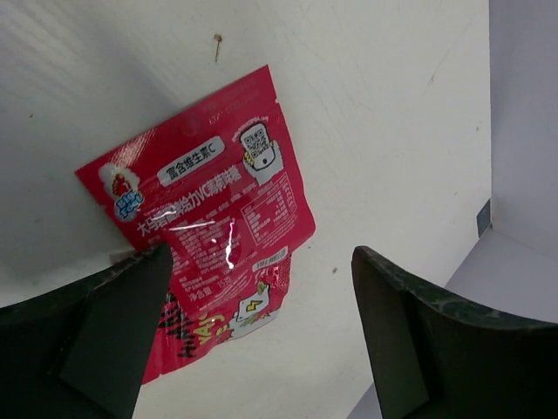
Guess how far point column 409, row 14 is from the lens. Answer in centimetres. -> 19.3cm
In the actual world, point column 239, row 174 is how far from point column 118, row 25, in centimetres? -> 7.4cm
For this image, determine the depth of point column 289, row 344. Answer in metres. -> 0.302m
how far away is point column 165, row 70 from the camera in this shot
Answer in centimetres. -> 12.4cm
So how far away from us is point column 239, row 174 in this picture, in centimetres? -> 15.8cm
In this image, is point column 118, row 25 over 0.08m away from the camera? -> yes
